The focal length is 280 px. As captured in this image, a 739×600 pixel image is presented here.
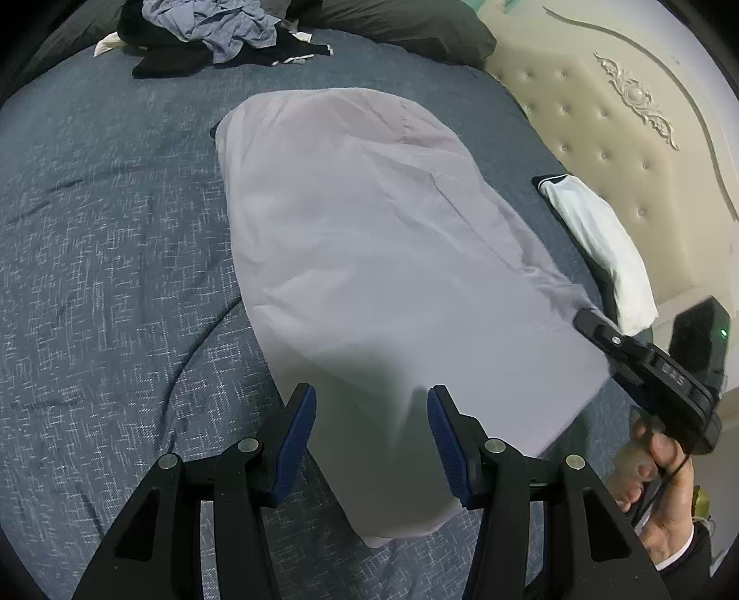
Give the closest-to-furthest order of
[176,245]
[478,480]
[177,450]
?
1. [478,480]
2. [177,450]
3. [176,245]

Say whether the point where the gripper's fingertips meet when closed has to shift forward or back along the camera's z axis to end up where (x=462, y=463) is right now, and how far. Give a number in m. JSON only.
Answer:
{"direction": "back", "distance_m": 0.060}

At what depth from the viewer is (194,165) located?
20.3 cm

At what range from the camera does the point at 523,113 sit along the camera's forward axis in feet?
2.17

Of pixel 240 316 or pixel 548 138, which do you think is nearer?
pixel 240 316

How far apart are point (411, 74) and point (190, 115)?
515 mm

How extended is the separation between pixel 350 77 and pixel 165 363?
0.51 metres

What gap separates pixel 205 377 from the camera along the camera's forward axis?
16.3 centimetres

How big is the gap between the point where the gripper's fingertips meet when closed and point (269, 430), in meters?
0.06

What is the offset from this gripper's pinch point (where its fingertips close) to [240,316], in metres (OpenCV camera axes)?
(-0.092, -0.032, 0.054)

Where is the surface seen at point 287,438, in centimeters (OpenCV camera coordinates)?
(-2.5, 3.8, 7.7)

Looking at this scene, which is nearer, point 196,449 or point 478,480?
point 478,480

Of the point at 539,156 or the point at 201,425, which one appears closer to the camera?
the point at 201,425

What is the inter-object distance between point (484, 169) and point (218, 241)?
1.403ft

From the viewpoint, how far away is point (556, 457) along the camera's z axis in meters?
0.25

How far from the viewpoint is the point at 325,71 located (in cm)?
35.1

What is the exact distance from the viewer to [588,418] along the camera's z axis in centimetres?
29.1

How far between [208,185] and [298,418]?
0.732 feet

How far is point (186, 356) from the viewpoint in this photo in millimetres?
160

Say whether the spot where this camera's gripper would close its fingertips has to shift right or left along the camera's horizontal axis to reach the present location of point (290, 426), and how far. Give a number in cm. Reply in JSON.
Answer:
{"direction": "left", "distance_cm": 2.6}

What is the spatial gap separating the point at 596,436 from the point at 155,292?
53.5cm

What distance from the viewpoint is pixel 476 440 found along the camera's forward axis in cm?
7.7

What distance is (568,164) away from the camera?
0.60 meters

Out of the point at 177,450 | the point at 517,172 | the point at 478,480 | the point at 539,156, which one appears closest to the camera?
the point at 478,480

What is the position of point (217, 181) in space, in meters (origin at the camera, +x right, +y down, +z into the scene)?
(-0.138, -0.118, 0.208)

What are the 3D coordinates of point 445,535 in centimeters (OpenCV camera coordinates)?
(5.9, 18.0, 17.1)

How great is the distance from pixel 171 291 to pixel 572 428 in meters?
0.45
